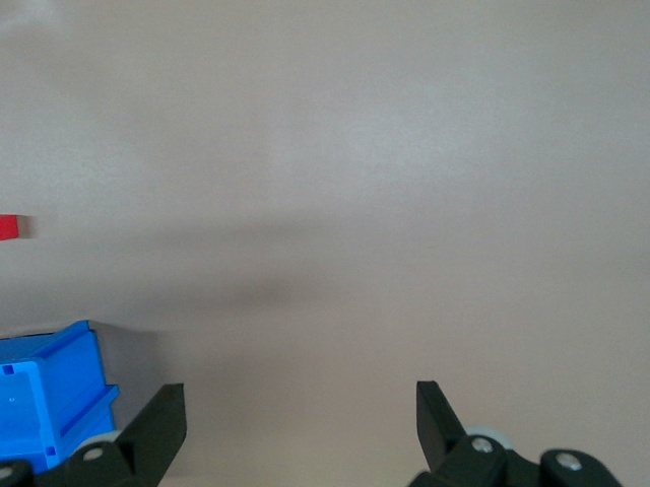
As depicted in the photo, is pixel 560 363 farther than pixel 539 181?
Yes

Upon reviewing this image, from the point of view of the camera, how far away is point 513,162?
58.2cm

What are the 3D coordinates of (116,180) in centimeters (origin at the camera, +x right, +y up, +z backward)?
(-32.0, 9.9, -59.1)

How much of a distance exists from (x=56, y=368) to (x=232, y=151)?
0.38 meters

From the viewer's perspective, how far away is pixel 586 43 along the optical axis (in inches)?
21.70

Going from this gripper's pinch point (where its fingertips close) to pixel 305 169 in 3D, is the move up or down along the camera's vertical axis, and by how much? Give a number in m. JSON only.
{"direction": "up", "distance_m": 0.172}

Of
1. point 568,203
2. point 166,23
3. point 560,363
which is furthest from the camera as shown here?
point 560,363

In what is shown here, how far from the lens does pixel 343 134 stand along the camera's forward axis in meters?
0.58

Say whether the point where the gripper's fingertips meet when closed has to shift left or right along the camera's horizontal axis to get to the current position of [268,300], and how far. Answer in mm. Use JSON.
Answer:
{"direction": "left", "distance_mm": 82}

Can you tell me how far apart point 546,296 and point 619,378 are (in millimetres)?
191

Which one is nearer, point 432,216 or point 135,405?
point 432,216

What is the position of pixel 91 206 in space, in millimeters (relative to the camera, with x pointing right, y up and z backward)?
(-361, 59, -598)

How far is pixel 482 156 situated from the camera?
58.1 cm

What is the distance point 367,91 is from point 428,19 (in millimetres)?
129

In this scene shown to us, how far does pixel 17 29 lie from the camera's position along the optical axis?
55.8 centimetres

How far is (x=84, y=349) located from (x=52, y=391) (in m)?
0.10

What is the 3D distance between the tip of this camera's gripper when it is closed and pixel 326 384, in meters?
0.51

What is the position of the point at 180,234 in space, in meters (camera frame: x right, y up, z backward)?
(-0.227, 0.016, -0.604)

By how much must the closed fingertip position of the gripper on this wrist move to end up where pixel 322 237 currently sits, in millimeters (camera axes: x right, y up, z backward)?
(3, 71, -440)

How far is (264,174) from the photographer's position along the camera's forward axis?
58.9 centimetres

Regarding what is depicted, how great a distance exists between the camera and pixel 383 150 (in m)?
0.58

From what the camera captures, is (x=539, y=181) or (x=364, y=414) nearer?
(x=539, y=181)

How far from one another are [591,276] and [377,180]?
0.37 m

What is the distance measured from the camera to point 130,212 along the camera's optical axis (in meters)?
0.60

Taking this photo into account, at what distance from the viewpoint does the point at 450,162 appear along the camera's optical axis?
0.58m

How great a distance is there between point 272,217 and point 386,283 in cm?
20.3

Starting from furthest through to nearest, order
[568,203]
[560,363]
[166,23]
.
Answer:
[560,363], [568,203], [166,23]
